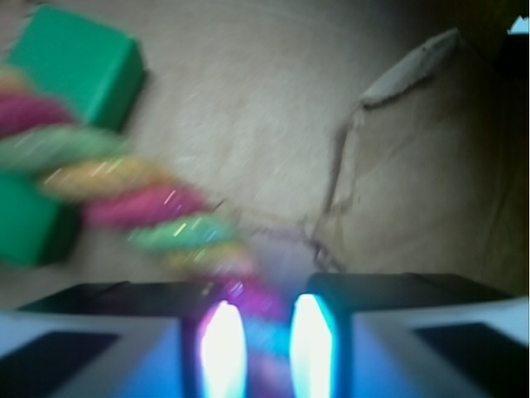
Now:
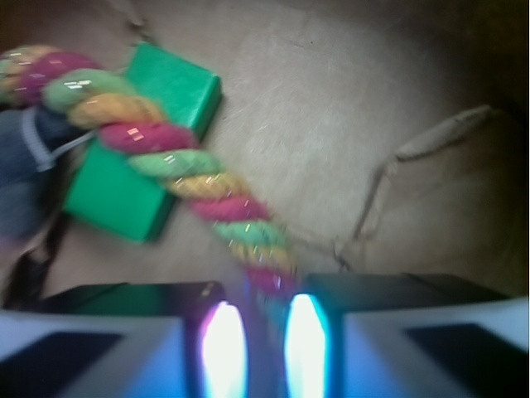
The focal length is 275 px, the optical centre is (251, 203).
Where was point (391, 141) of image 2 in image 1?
[348, 96]
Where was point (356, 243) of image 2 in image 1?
[330, 219]
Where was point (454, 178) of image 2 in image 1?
[425, 128]
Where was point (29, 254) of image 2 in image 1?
out of view
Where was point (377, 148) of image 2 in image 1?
[334, 105]
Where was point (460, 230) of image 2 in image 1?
[443, 187]
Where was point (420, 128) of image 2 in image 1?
[378, 78]
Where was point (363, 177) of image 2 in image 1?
[323, 140]
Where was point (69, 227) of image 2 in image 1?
out of view
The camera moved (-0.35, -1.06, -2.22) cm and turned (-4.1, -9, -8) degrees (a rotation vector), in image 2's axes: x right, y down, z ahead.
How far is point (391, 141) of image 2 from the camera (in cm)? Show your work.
In image 1: (348, 96)
Lens distortion: small
Without the rotation = (348, 96) rotated by (4.1, 9, 8) degrees = (421, 83)
Parallax in y = 83 − 141 = -58 px
Pixels from centre = 83 − 203 = -120 px
Depth = (focal length × move down − pixels from centre × move ahead) / parallax = (275 × (-1.06) − (-120) × (-2.22)) / (-58) = (-291.5 − 266.4) / (-58) = -557.9 / (-58) = 9.6 cm
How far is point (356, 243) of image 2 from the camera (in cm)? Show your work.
In image 1: (330, 219)
Lens distortion: small
Without the rotation = (330, 219) rotated by (4.1, 9, 8) degrees = (377, 214)
Parallax in y = 214 − 243 = -29 px
Pixels from centre = 214 − 203 = 11 px
Depth = (focal length × move down − pixels from centre × move ahead) / parallax = (275 × (-1.06) − 11 × (-2.22)) / (-29) = (-291.5 − (-24.42)) / (-29) = -267.08 / (-29) = 9.2 cm
